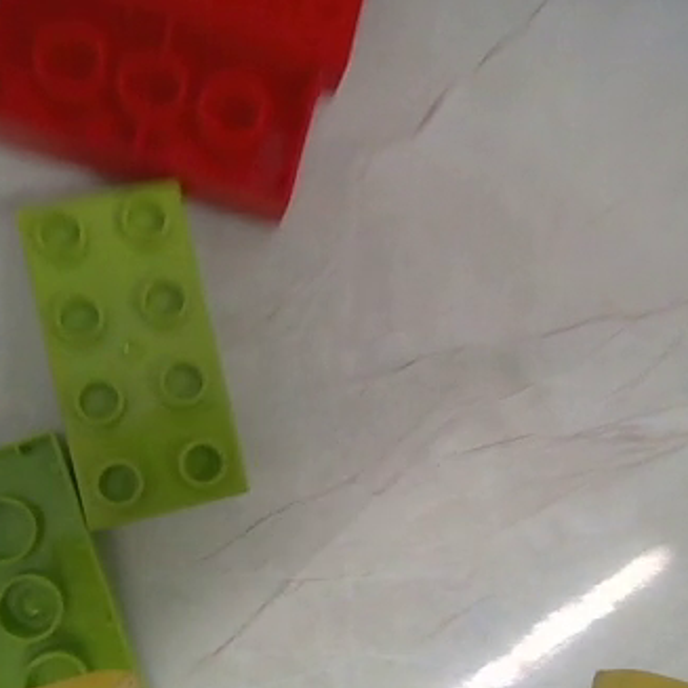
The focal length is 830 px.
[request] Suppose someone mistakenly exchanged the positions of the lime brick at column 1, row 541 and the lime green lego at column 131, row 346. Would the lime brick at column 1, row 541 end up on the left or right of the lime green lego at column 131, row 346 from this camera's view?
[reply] Right
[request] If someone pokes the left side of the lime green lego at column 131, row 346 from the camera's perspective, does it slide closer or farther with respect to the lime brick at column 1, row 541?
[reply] Farther
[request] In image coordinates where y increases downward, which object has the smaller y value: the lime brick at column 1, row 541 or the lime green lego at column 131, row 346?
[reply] The lime green lego
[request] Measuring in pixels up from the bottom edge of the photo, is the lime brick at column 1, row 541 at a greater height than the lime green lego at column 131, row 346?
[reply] No
